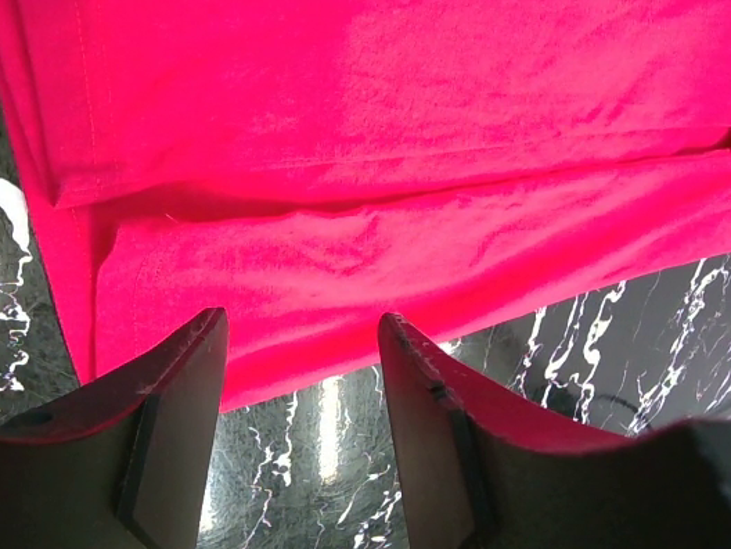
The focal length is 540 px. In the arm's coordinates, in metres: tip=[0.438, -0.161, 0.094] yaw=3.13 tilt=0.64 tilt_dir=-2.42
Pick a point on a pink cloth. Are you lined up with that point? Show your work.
Pink cloth: pixel (312, 125)
Going straight down, the gripper lands at: (216, 232)
Offset right in the picture ≈ 0.043 m
Offset up in the picture ≈ 0.034 m
Picture right, in the arm's axes = (cos(yaw), sin(yaw)) = (cos(3.13), sin(3.13)) = (-1.000, 0.012)
Picture up, in the arm's axes = (-sin(yaw), cos(yaw)) = (-0.012, -1.000)
Move = offset right × picture right + offset up × picture up = 0.043 × (-1.000, 0.012) + 0.034 × (-0.012, -1.000) = (-0.043, -0.033) m
Goal = tip + move = (0.438, -0.161) + (-0.043, -0.033) = (0.395, -0.194) m
Distance to move = √((-0.043)² + (-0.033)²) = 0.054 m
Lined up (within 0.02 m)? 0.054 ≥ 0.02, so no
